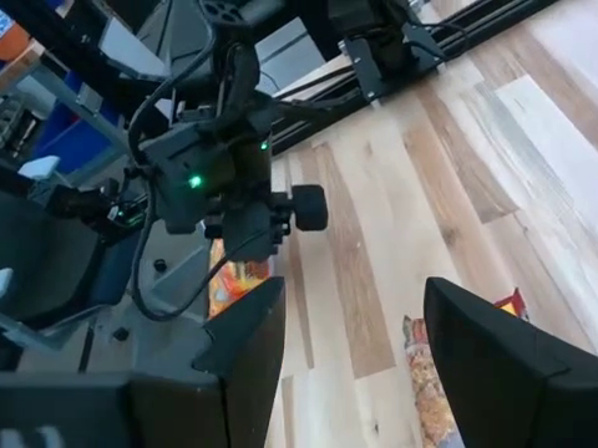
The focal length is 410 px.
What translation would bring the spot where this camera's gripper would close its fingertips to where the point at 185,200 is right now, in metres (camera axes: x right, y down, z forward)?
(-0.115, -0.039, 0.245)

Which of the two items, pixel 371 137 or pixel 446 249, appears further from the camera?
pixel 371 137

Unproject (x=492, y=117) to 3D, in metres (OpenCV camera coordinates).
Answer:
(0.244, -0.134, 0.490)

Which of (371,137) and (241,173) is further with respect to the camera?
(371,137)

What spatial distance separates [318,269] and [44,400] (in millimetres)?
482

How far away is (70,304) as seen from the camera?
1.315 metres

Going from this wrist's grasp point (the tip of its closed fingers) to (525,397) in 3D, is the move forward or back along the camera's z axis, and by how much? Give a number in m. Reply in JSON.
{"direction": "back", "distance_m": 0.048}

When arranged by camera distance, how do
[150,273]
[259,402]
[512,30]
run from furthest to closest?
[150,273], [512,30], [259,402]

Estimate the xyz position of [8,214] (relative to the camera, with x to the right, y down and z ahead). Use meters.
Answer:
(-1.175, -0.038, 1.657)

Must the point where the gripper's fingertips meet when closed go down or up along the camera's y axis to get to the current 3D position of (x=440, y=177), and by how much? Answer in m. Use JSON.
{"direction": "up", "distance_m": 0.077}

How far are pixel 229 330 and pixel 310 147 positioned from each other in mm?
602

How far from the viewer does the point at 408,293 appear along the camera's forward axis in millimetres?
427

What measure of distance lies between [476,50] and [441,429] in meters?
0.514

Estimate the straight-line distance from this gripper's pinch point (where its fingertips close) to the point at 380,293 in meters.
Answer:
0.350

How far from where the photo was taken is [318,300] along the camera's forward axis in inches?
19.11

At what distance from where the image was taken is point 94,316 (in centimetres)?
142.9

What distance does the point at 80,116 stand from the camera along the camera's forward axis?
7.520 feet

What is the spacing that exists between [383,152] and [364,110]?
10.9 centimetres

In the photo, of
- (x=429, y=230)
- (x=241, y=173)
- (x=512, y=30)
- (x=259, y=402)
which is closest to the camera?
(x=259, y=402)

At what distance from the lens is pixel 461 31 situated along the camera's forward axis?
0.588m

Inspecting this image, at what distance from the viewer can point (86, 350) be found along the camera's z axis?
215.4 cm

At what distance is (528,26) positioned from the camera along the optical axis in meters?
0.539

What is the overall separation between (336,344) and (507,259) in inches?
7.86

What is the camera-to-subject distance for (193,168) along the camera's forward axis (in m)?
0.348

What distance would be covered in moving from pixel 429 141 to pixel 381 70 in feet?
0.540

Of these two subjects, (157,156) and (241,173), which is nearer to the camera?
(157,156)

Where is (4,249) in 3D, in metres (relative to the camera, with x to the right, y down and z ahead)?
(-1.102, 0.096, 1.534)
